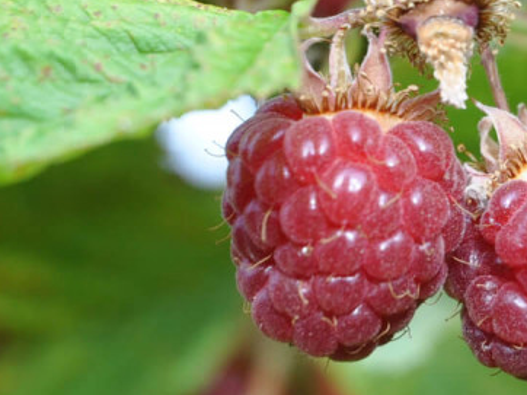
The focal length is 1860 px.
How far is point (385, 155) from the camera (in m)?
0.127
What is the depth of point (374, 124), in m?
0.129
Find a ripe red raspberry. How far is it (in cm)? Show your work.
Location: (341, 219)
Edges: (321, 356), (358, 105)
Apparent size = sqrt((358 - 321)^2 + (356 - 105)^2) = 254 px
Physical size: about 1.7 cm
Depth = focal length * physical size / apparent size = 1860 * 1.7 / 254 = 12.4 cm
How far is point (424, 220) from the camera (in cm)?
12.6
